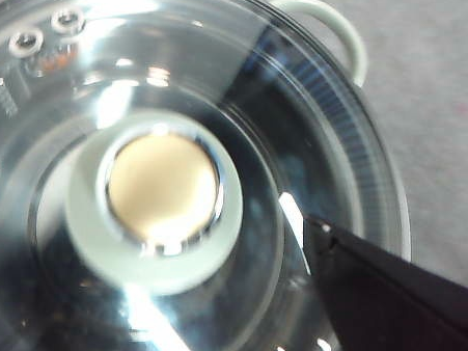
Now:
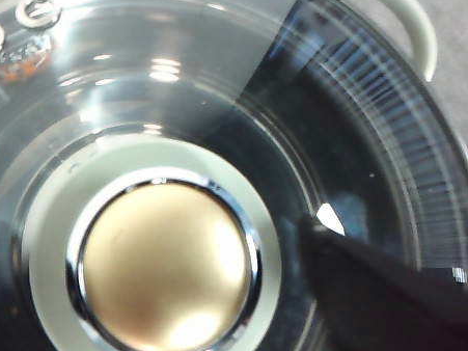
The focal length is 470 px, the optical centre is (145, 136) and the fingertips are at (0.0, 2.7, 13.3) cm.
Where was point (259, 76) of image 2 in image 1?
[236, 85]
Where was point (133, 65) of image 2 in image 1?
[133, 71]
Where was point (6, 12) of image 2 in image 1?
[44, 22]
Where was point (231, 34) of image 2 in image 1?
[213, 48]
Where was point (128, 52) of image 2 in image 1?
[130, 60]
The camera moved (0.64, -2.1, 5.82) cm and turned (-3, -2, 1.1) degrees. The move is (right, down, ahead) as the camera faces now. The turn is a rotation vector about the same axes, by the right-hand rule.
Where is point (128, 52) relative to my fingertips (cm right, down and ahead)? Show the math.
Match in image 1: (130, 60)
Lens distortion: small
With the camera's turn undone = (130, 60) rotated by (3, 2, -1.1) degrees = (145, 35)
Disparity in x = 145 − 128 = 17 px
Pixels from centre = 145 − 145 = 0 px
Depth = (focal length × move right − pixels from centre × move ahead) / disparity = (470 × 0.64 − 0 × 5.82) / 17 = (300.8 − 0) / 17 = 300.8 / 17 = 17.7 cm
Right of the camera = (x − centre x) × depth / focal length = (128 − 145) × 17.7 / 470 = -0.6 cm
Down from the camera = (y − centre y) × depth / focal length = (52 − 136) × 17.7 / 470 = -3.2 cm
From the fingertips = (right, down, depth) − fingertips = (-0.6, -3.2, 17.7) − (0.0, 2.7, 13.3) = (-0.6, -5.9, 4.4) cm
Would closing now pinch that exact spot? no
